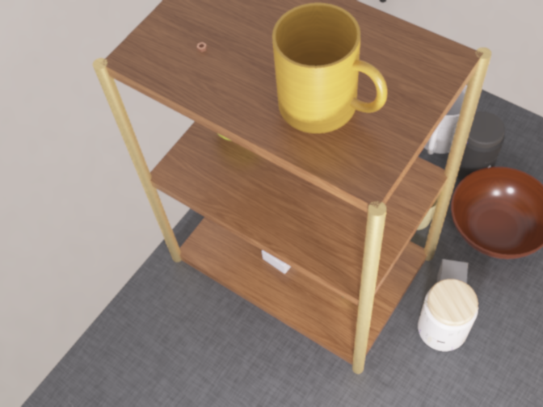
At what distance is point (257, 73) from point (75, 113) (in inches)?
70.04

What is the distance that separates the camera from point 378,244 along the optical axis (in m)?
0.77

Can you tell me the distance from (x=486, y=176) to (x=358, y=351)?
417 millimetres

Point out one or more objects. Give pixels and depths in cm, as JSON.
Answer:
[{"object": "jar", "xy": [448, 314], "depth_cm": 107.1}, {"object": "bowl", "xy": [504, 212], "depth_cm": 127.8}, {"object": "mug", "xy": [321, 86], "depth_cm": 70.4}]

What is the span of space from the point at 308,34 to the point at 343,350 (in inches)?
22.78

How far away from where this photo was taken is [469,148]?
122.8 centimetres

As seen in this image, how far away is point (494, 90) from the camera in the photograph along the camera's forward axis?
2399mm

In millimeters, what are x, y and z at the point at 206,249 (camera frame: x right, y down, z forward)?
(-114, 81, 1264)

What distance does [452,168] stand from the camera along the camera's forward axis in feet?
3.27

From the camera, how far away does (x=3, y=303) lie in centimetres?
212.1

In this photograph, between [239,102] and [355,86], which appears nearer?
[355,86]

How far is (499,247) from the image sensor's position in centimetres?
124.3

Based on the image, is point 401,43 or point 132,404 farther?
point 132,404

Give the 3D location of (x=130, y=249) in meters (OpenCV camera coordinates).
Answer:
(-0.426, 0.138, 2.185)

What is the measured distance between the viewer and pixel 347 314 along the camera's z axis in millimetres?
1187

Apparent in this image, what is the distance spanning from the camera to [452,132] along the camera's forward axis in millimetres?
1298

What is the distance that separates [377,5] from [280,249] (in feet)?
6.10

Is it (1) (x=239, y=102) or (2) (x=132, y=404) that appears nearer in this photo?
(1) (x=239, y=102)
